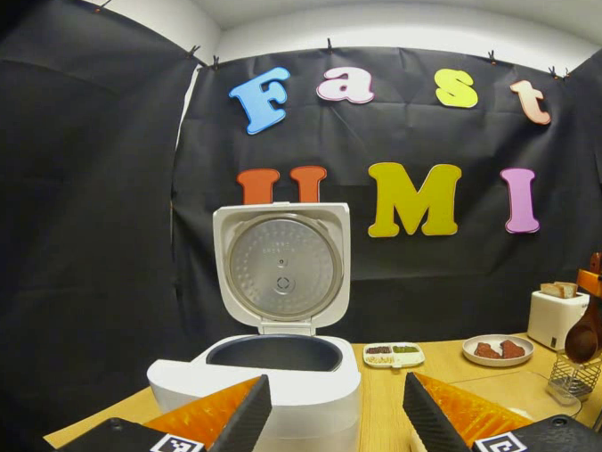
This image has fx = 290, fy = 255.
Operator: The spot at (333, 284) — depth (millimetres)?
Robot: 473 millimetres
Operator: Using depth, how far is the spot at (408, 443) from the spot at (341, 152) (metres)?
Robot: 1.01 metres
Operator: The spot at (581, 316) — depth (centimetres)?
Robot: 40 centimetres
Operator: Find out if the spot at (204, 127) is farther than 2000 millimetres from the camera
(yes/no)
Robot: no
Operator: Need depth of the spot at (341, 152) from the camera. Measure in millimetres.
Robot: 1030 millimetres
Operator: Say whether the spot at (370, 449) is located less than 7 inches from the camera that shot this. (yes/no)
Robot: no
